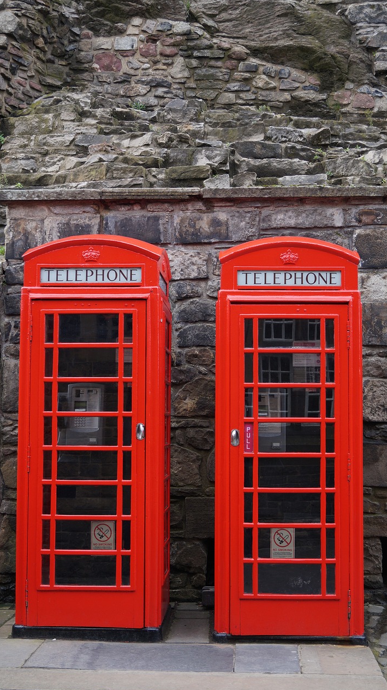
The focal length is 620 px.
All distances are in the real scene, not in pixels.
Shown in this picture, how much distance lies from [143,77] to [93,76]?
91 cm

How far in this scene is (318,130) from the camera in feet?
23.6

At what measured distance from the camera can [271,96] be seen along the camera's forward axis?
9567mm

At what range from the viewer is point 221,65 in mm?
9785

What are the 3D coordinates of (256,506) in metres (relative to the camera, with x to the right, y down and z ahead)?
(0.41, 1.05, 4.02)

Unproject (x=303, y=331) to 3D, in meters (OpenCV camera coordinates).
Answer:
(0.71, -0.09, 4.04)

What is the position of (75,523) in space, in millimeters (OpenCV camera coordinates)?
(-773, 1163, 4051)

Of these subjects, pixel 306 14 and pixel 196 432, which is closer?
pixel 196 432

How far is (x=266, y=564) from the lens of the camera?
4.00m

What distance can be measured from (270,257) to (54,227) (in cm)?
205

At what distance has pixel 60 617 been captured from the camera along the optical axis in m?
4.04

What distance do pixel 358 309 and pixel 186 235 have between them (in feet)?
5.70

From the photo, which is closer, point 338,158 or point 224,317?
point 224,317

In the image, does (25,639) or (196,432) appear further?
(196,432)

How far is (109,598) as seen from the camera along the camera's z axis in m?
4.01

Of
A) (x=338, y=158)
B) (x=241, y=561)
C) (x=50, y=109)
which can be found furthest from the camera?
(x=50, y=109)

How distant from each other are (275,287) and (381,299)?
137 cm

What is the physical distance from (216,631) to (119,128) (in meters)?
5.52

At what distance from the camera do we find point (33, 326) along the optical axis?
4070mm

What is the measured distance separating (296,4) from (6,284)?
26.3 ft

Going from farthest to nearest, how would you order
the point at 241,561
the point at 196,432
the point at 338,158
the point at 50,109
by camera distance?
1. the point at 50,109
2. the point at 338,158
3. the point at 196,432
4. the point at 241,561

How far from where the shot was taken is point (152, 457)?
13.2 ft

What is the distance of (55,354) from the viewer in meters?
4.05
